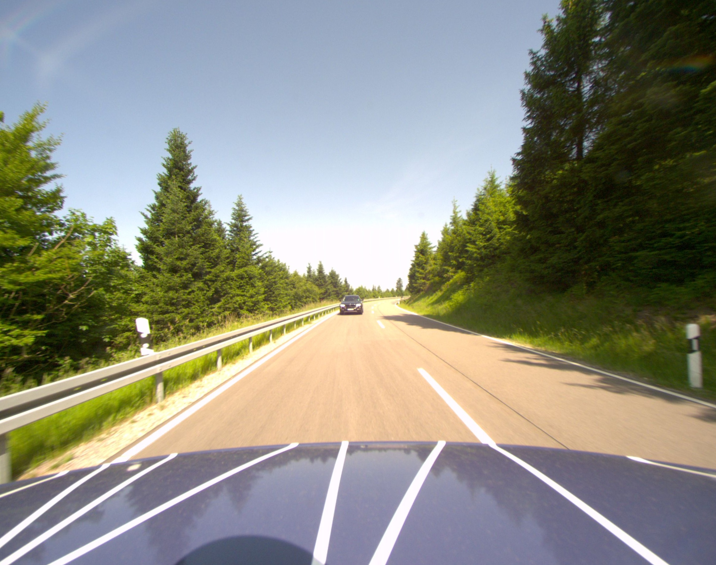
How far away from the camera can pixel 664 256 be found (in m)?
8.14

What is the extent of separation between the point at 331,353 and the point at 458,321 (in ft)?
39.7

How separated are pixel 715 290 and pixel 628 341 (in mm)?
2395

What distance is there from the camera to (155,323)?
1598cm

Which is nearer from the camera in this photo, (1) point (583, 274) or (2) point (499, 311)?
(1) point (583, 274)

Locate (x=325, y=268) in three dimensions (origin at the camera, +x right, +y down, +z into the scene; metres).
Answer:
(-8.01, -3.13, 67.12)

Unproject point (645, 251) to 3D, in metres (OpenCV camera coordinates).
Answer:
(8.85, -0.92, 9.35)

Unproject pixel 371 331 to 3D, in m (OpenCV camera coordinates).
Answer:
(0.60, 2.31, 13.28)

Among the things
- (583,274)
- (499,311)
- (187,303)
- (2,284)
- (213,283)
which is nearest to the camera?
(2,284)

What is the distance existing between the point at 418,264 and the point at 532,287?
38903 mm

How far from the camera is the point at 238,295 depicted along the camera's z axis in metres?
22.5

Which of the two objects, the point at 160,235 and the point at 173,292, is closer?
the point at 173,292

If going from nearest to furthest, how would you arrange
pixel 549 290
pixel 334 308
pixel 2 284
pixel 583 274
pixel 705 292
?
pixel 2 284, pixel 705 292, pixel 583 274, pixel 549 290, pixel 334 308

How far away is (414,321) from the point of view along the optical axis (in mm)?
17961

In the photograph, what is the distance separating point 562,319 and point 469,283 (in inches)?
645

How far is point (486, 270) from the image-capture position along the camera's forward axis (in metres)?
22.8

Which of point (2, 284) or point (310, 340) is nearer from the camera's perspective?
point (2, 284)

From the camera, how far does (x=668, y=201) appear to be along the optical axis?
851 cm

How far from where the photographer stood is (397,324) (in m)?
16.0

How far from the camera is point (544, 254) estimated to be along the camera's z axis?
43.5 ft

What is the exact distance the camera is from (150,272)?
59.5 feet

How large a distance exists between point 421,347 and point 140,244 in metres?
17.7

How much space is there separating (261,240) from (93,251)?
21.2 meters
